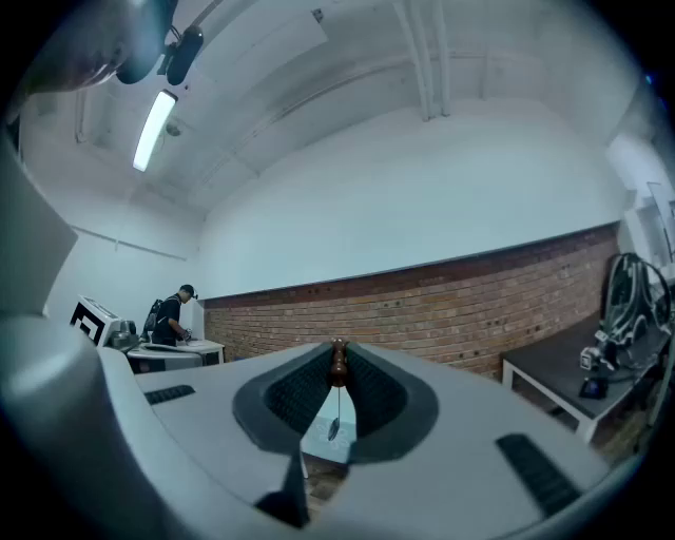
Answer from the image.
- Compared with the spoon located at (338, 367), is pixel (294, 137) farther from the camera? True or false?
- True.
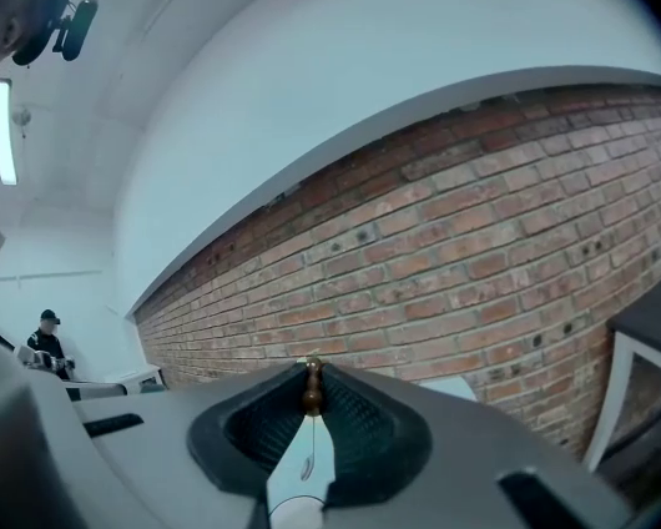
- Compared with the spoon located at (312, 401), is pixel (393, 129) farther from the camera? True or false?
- True.
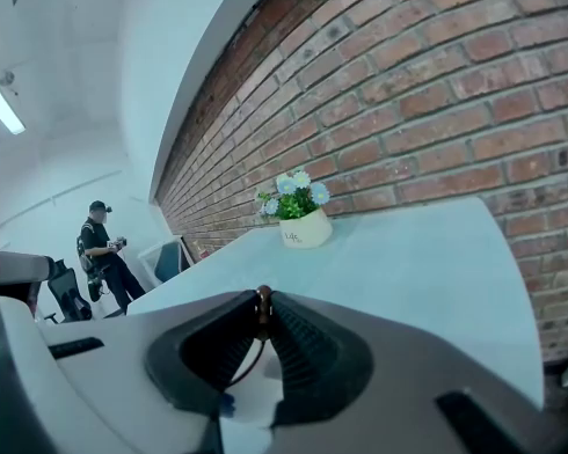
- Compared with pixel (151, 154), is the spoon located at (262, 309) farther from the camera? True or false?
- False.
